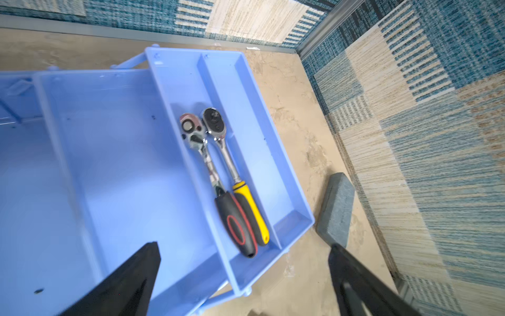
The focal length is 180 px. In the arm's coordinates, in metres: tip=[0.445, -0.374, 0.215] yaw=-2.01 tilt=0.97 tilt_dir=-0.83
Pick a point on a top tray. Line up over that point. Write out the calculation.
Top tray: at (256, 114)
Where the gripper would land: (187, 244)
Gap right in the image ≈ 0.068 m
Gap up in the image ≈ 0.150 m
Image right, in the arm's axes = (cos(yaw), sin(yaw)) = (cos(-2.01), sin(-2.01)) = (-0.425, -0.905)
Image up, in the arm's axes = (-sin(yaw), cos(yaw)) = (0.905, -0.425)
Move = gap right × image right + gap up × image up = 0.068 × (-0.425, -0.905) + 0.150 × (0.905, -0.425) = (0.107, -0.125) m
Target = tip + move = (0.445, -0.374) + (0.107, -0.125) = (0.552, -0.499) m
Length of the move = √(0.107² + (-0.125)²) = 0.165 m
Lined up before the move (within 0.02 m)? 0.165 ≥ 0.02, so no
